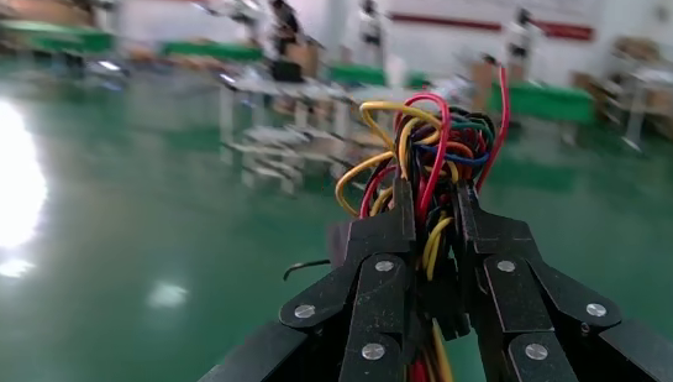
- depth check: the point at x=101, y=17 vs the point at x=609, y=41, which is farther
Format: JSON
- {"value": "point at x=101, y=17"}
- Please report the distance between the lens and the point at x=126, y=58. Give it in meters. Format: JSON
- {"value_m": 7.75}
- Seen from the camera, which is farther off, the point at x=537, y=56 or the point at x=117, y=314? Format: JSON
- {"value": "point at x=537, y=56"}
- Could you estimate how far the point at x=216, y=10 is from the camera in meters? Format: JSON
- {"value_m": 7.08}
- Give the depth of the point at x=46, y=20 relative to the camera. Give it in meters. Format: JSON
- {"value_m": 7.42}
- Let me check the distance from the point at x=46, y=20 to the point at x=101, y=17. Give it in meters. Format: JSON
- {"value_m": 0.67}
